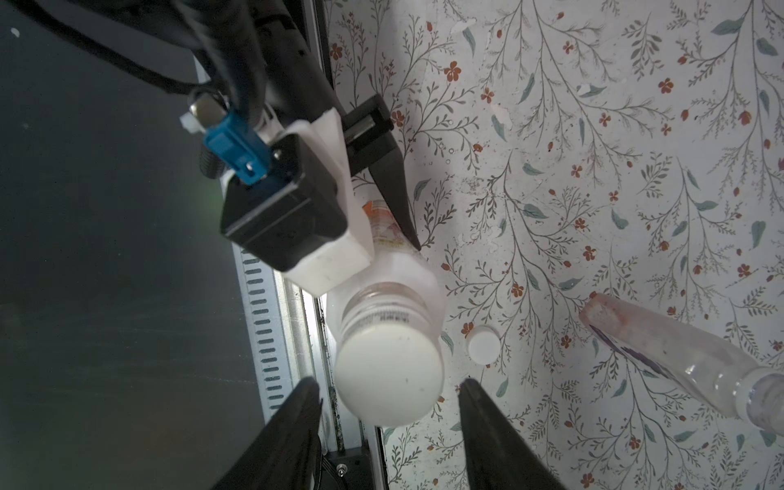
If this image were mirrored top-to-bottom, would the bottle at column 638, row 335 then be to the right or left of the white cap at column 483, row 339? Answer: Right
Would a small pan to the right move the bottle at column 638, row 335 closer to the edge of the picture? Answer: No
